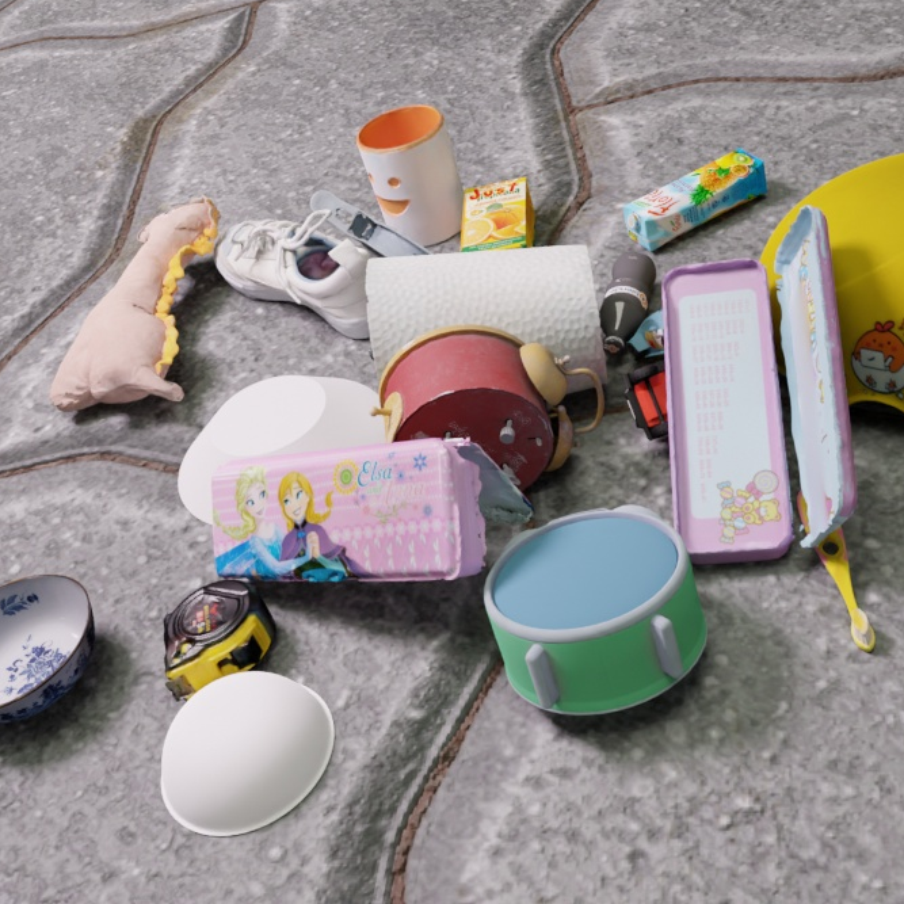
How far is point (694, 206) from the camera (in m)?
1.05
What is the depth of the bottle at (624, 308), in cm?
98.2
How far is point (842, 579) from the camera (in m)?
0.74
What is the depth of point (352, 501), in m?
0.78
